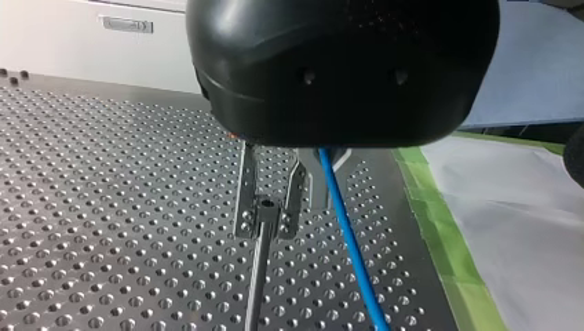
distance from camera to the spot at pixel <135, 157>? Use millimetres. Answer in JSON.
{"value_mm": 459}
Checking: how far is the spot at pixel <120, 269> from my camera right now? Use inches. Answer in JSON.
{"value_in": 12}
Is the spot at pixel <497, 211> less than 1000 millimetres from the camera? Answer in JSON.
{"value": true}
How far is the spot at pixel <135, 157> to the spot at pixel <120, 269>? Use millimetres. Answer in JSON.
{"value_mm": 174}
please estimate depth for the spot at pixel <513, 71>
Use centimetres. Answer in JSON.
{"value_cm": 80}
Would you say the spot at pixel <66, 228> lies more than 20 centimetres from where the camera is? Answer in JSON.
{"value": true}
